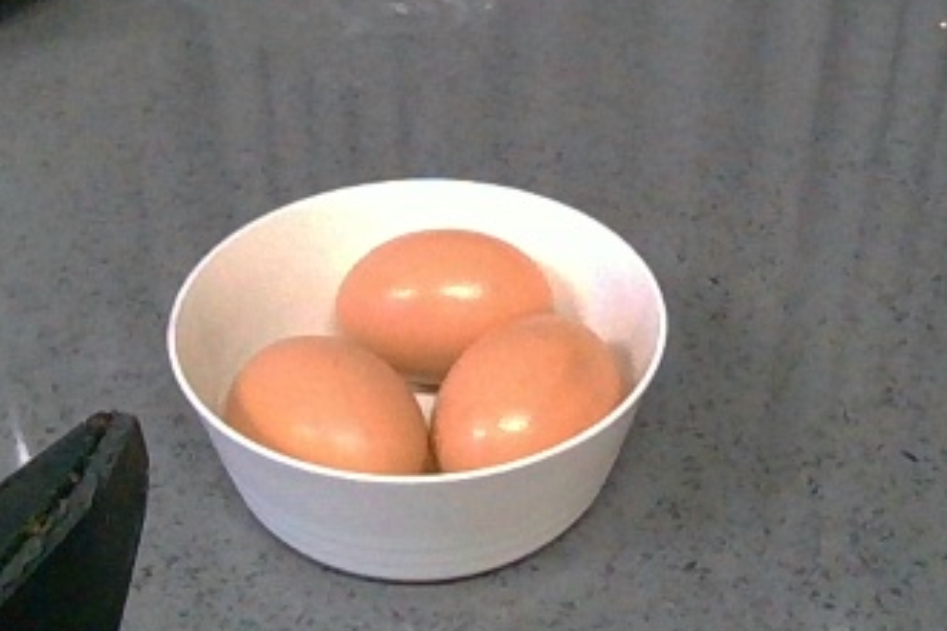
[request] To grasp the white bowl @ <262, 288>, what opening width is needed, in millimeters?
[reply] Approximately 114 mm
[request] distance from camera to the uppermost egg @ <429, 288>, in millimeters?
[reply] Approximately 295 mm
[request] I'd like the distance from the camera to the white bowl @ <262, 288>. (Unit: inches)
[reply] Approximately 11.8 in
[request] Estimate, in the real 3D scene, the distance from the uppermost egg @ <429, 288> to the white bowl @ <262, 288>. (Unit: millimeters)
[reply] Approximately 44 mm
